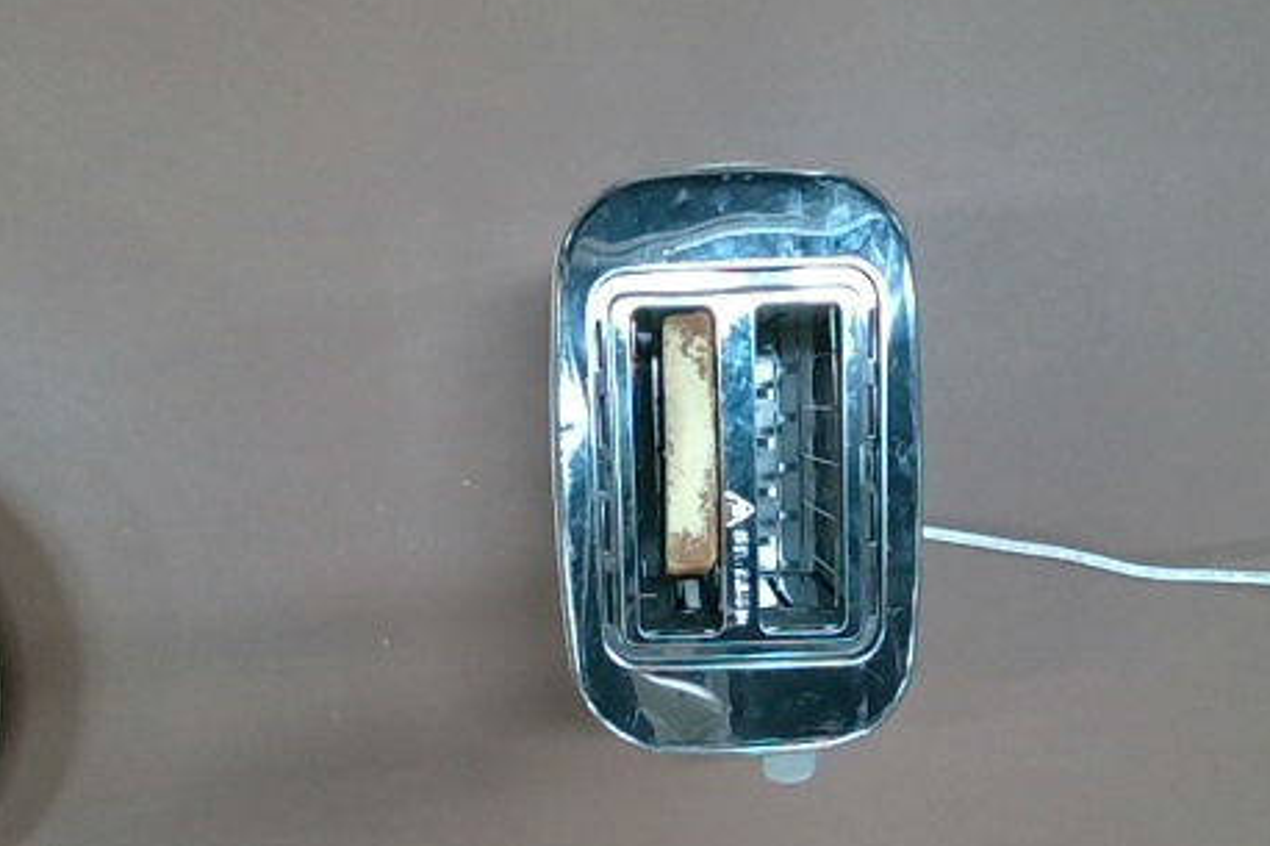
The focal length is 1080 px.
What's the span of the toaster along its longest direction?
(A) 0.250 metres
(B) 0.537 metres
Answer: A
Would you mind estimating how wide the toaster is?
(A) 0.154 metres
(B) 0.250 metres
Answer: A
